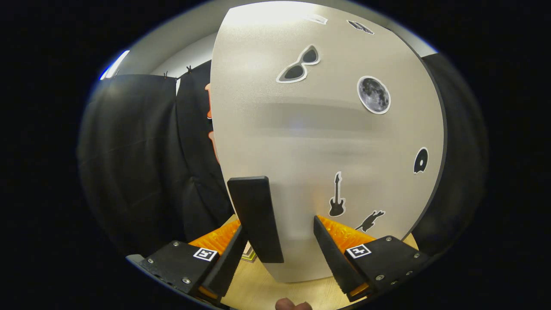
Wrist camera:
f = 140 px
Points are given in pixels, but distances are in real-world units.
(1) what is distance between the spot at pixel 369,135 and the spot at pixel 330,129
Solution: 4.4 centimeters
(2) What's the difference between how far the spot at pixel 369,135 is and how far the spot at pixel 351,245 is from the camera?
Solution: 4.0 centimeters
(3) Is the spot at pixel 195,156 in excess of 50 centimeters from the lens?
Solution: Yes
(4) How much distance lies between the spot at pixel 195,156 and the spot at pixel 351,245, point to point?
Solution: 92.0 centimeters
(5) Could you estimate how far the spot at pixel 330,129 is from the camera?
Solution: 12.1 centimeters
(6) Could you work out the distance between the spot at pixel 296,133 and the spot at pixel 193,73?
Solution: 105.3 centimeters
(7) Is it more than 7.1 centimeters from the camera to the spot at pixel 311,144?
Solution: Yes
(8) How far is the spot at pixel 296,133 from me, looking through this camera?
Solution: 12.3 centimeters
